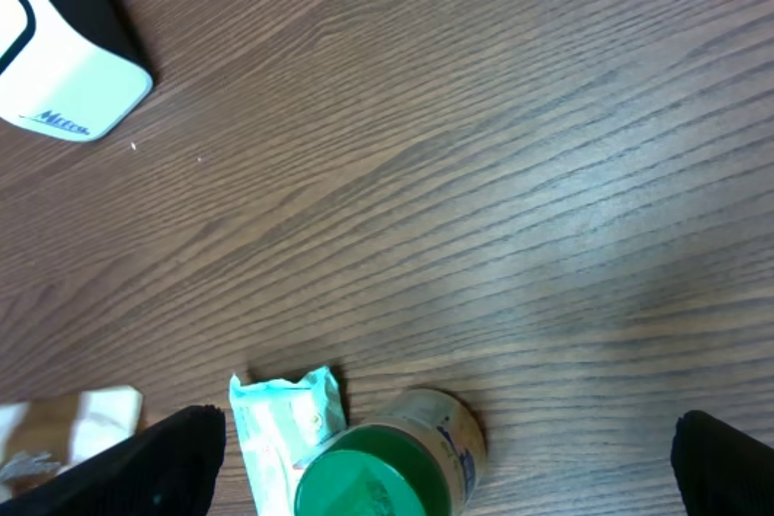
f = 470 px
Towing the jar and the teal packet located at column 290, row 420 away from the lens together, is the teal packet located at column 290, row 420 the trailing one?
No.

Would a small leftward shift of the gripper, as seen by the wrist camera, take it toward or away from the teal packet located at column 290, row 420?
Toward.

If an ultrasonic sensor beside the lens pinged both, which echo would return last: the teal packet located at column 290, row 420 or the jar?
The teal packet.

